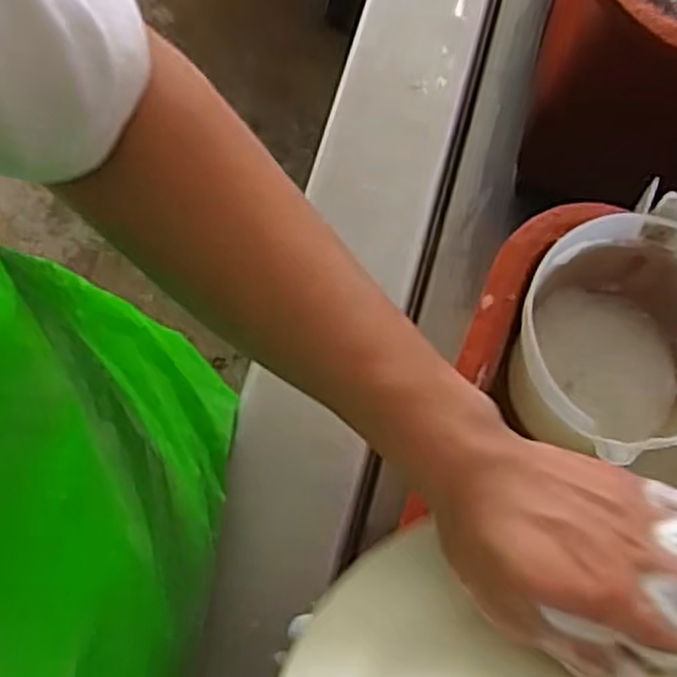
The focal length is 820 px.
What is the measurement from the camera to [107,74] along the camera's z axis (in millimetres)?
314

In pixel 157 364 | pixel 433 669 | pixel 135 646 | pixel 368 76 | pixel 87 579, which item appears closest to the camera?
pixel 87 579

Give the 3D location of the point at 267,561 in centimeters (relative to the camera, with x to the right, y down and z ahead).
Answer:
(-4.9, 15.7, 58.0)

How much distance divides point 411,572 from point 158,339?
8.70 inches

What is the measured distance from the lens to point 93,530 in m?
0.302

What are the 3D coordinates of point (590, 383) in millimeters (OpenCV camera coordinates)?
(185, 33, 595)

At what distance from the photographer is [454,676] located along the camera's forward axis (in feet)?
1.202

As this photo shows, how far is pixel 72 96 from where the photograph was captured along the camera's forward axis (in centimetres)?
30.4

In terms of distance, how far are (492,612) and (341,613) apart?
7.4 cm

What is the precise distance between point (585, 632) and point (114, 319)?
0.296 m

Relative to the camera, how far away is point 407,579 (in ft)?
1.294

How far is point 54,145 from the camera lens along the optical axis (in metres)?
0.316

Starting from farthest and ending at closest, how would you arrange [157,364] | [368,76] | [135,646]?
[368,76], [157,364], [135,646]

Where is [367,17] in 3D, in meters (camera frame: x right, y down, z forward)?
(0.025, -0.273, 0.715)

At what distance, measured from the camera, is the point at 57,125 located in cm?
30.9

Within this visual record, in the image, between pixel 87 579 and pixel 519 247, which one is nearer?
pixel 87 579

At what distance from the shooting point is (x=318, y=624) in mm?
382

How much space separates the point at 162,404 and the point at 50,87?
0.231 meters

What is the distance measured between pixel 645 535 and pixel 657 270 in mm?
257

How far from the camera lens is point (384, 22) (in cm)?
71.5

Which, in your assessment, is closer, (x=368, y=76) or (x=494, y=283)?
(x=494, y=283)

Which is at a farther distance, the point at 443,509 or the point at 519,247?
the point at 519,247

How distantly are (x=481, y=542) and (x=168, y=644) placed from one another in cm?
15.4
